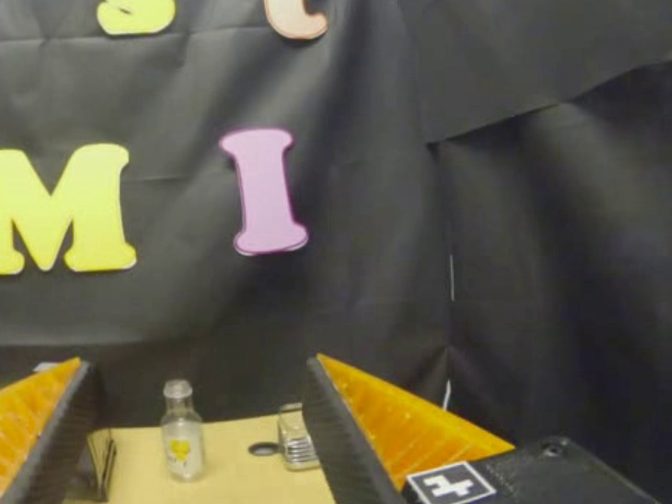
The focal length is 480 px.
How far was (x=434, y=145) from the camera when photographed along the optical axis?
105.5 cm

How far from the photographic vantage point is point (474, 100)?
90.2 cm

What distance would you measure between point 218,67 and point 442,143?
21.63 inches

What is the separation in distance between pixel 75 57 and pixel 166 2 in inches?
11.00

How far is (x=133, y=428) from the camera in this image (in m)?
0.858

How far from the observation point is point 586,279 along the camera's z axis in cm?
73.4

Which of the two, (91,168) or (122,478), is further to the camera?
(91,168)

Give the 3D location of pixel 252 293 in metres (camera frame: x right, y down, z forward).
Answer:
(-0.173, 0.102, 0.967)

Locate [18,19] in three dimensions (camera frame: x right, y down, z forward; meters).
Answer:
(-0.721, -0.621, 0.768)

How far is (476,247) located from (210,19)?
33.66 inches

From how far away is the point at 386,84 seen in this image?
3.458 feet

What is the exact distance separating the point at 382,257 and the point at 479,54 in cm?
54.0

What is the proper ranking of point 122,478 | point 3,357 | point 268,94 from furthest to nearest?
point 268,94 > point 3,357 > point 122,478

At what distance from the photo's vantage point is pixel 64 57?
0.827 metres

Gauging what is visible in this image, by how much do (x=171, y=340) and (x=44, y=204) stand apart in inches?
16.61

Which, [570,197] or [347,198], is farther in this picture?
[347,198]

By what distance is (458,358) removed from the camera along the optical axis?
1.044m

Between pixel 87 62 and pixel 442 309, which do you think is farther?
pixel 442 309

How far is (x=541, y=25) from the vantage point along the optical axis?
2.284ft

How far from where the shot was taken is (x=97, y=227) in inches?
33.69

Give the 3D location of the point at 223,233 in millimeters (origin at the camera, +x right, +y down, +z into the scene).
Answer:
(-234, -43, 945)

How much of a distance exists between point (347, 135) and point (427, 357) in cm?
62.2

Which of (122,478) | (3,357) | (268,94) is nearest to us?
(122,478)
